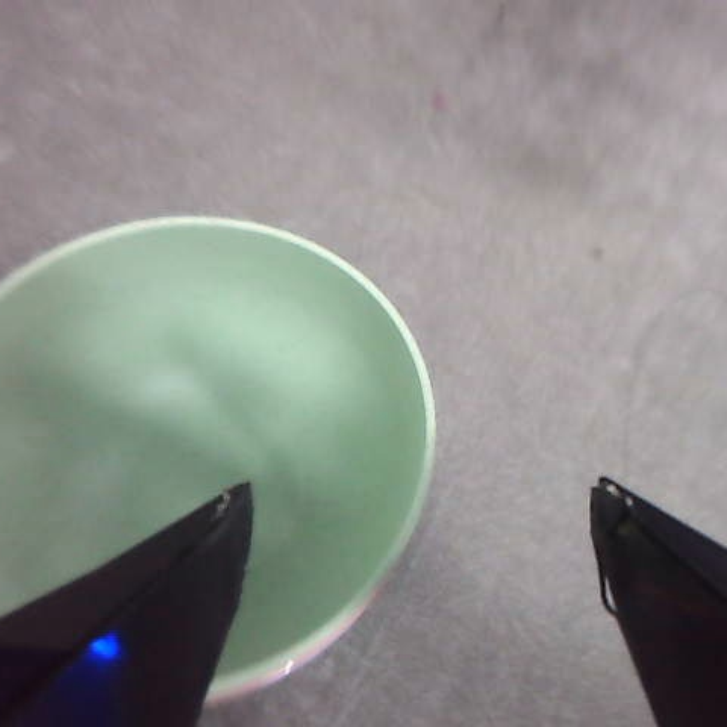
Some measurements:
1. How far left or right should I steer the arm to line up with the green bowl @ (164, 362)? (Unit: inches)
4.2 to the left
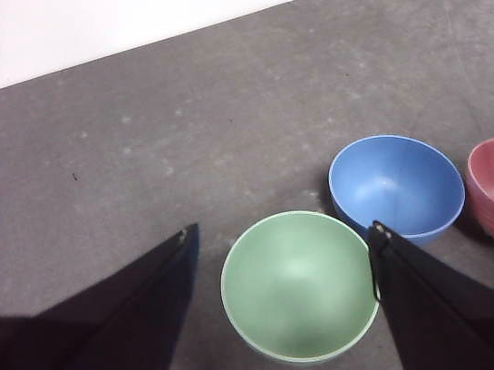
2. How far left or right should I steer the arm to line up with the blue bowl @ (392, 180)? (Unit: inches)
5.5 to the right
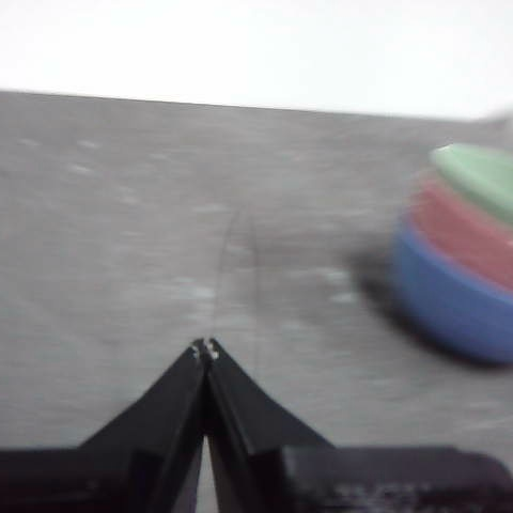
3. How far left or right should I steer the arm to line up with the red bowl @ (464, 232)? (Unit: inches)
6.1 to the right
